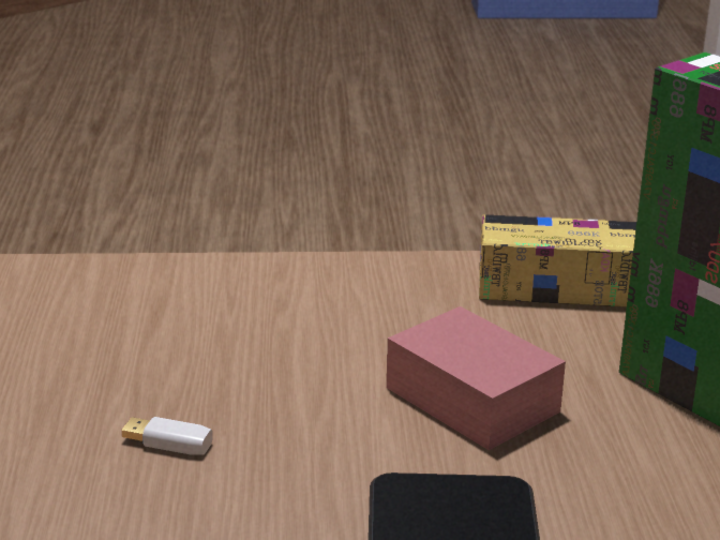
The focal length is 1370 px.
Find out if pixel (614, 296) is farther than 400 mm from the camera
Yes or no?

Yes

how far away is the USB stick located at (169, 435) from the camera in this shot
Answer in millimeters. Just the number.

662

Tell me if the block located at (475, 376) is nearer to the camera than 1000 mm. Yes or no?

Yes

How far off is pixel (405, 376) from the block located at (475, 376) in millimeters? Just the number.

45

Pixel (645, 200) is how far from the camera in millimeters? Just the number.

687

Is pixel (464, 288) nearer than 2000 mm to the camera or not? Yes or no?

Yes

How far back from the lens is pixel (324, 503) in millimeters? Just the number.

632

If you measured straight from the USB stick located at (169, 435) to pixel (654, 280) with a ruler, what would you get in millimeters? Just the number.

255

